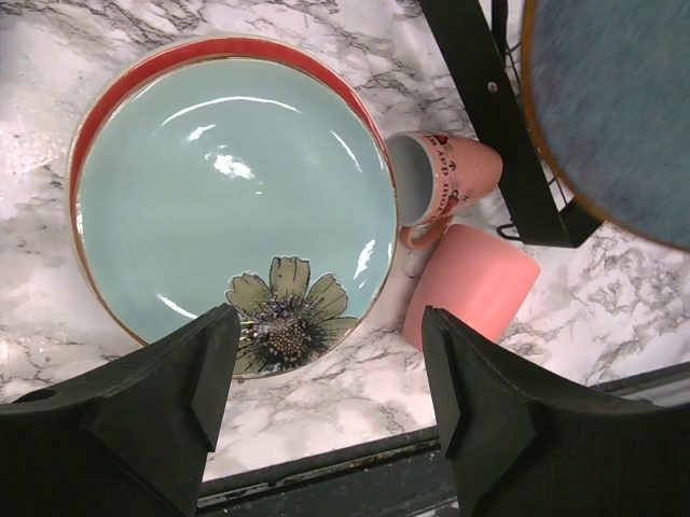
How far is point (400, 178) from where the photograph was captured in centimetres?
29.9

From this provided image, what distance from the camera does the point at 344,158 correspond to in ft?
0.938

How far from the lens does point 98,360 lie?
0.876 ft

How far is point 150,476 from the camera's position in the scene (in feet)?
0.275

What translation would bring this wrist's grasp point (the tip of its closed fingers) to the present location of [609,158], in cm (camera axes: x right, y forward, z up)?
(10.6, 1.0, 5.9)

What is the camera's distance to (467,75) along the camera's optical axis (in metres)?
0.324

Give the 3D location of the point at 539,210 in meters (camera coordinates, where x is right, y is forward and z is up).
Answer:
(0.159, 0.351, 0.044)

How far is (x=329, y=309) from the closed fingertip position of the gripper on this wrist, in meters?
0.151

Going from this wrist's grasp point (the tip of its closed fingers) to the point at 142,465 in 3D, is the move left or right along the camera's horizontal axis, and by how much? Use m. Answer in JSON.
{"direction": "left", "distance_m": 0.033}

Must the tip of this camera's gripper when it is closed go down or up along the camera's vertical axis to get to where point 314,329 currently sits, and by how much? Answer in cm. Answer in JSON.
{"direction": "down", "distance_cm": 2.7}

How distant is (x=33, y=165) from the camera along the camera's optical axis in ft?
0.784

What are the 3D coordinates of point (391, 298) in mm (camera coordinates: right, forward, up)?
(37, 367, -30)

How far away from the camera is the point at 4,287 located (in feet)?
0.787

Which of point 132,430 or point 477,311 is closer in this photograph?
point 132,430

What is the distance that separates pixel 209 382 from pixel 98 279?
147 mm

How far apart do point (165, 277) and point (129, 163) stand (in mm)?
68

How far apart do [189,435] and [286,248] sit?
0.183m

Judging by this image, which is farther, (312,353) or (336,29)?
(336,29)

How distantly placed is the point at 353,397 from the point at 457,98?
0.278 m

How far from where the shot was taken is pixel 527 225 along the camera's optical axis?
0.375m

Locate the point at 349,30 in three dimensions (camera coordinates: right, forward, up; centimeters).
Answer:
(0.1, 31.8, 17.7)

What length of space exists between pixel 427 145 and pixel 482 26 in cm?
9.1

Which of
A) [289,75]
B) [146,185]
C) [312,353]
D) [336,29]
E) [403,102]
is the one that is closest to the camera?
[146,185]

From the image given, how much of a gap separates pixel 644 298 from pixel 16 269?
668 millimetres

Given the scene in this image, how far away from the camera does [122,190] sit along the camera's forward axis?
23.0 cm

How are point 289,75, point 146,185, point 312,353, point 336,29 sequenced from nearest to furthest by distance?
point 146,185 < point 289,75 < point 312,353 < point 336,29

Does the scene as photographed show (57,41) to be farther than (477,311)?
No
